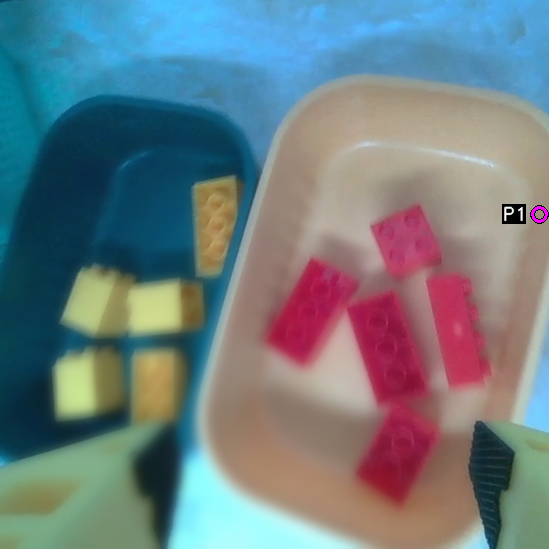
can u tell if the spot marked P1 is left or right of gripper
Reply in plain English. With the gripper as reference, the spot marked P1 sits to the right.
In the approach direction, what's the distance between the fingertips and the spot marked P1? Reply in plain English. Measured along the approach axis, the fingertips are short of the spot marked P1 by 18.2 cm.
